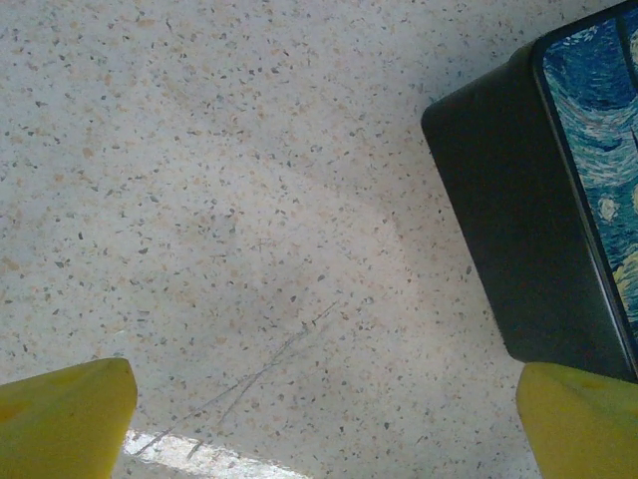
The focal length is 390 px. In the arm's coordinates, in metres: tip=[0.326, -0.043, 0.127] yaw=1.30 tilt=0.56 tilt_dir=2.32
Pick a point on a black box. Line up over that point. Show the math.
Black box: at (508, 230)
Where the gripper would land: (256, 303)
Gap right in the picture: about 0.123 m
Gap up in the picture: about 0.038 m
Picture right, in the arm's axes = (cos(yaw), sin(yaw)) = (cos(1.30), sin(1.30)) = (0.267, 0.964)
Picture up, in the arm's axes = (-sin(yaw), cos(yaw)) = (-0.964, 0.267)
Move = gap right * picture right + gap up * picture up = 0.123 * (0.267, 0.964) + 0.038 * (-0.964, 0.267) = (-0.004, 0.129) m
Target = tip + move = (0.326, -0.043) + (-0.004, 0.129) = (0.322, 0.086) m
Length of the move = sqrt((-0.004)^2 + 0.129^2) = 0.129 m
Lined up to begin with (within 0.02 m)? 0.129 >= 0.02, so no
